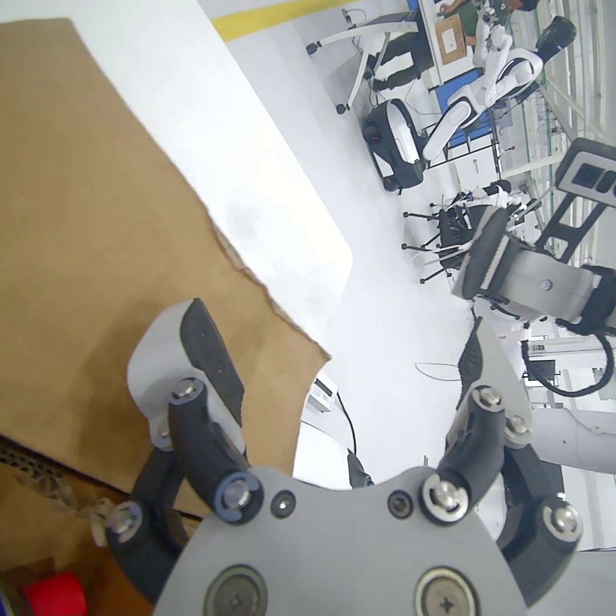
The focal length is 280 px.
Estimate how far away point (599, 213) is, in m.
0.221
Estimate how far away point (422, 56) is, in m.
1.843
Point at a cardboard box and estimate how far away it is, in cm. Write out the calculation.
Position in the image: (449, 31)
Edges: (446, 17), (456, 60)
Apparent size = √((456 − 446)² + (60 − 17)²) = 44 px
Real size ≈ 24.4 cm
Distance from the camera = focal length × real size / apparent size = 280 × 24.4 / 44 = 155.3 cm
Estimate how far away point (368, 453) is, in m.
1.777
